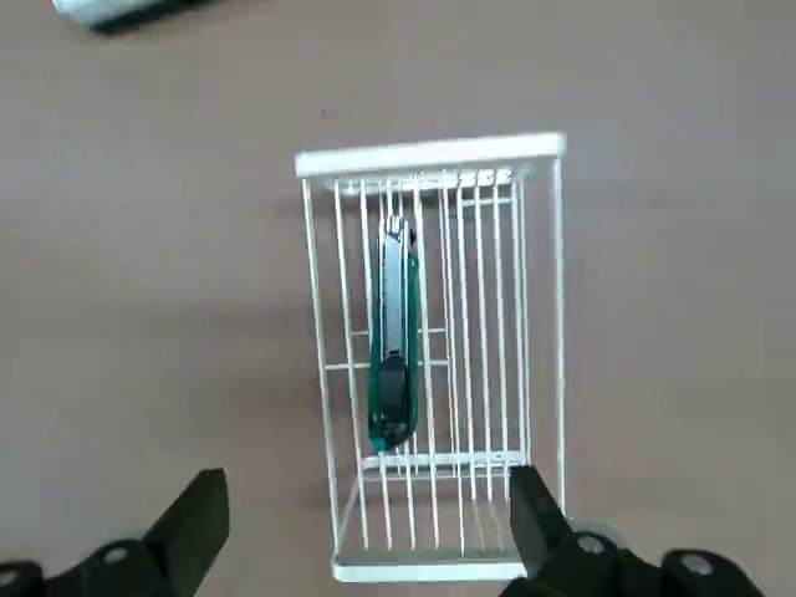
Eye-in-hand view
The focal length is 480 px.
Input: how far ahead along the gripper direction is the knife
Not visible? Then just say "null".
Output: Approximately 23.6 cm
